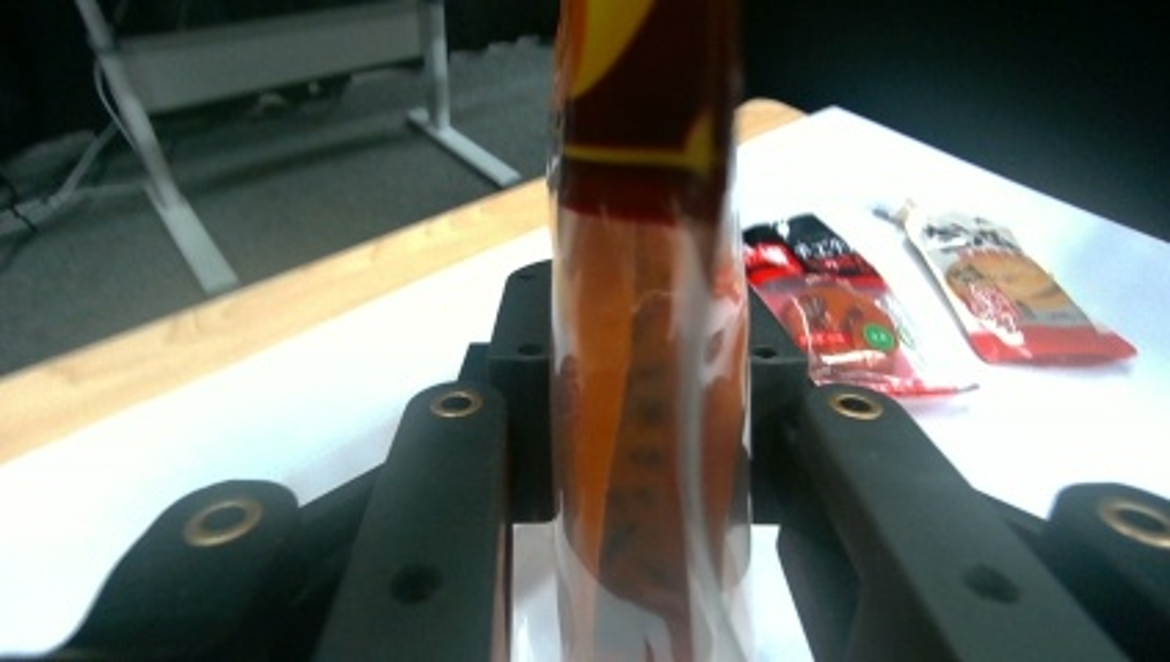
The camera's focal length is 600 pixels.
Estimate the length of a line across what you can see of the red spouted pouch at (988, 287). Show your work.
Physical size ≈ 15.1 cm
Edges: (904, 207), (1068, 363)
Size in the image = √((1068 - 904)² + (363 - 207)²) = 226 px
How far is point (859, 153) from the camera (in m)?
0.529
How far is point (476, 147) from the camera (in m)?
1.768
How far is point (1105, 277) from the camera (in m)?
0.422
